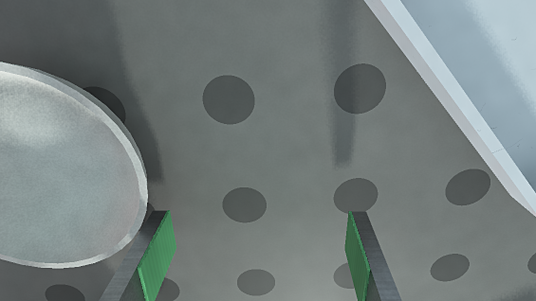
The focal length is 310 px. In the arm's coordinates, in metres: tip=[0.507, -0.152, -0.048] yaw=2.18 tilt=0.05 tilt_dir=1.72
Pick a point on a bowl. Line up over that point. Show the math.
Bowl: pixel (49, 170)
Where the gripper would land: (260, 207)
Offset right in the picture ~ -0.095 m
Offset up in the picture ~ 0.026 m
Picture right, in the arm's axes = (cos(yaw), sin(yaw)) = (cos(2.18), sin(2.18)) = (-0.572, 0.820)
Picture up, in the arm's axes = (-sin(yaw), cos(yaw)) = (-0.820, -0.572)
Move = offset right * picture right + offset up * picture up = -0.095 * (-0.572, 0.820) + 0.026 * (-0.820, -0.572) = (0.033, -0.093) m
Target = tip + move = (0.507, -0.152) + (0.033, -0.093) = (0.540, -0.245) m
Length of the move = sqrt(0.033**2 + (-0.093)**2) = 0.099 m
Already lined up (within 0.02 m)? 0.099 >= 0.02, so no
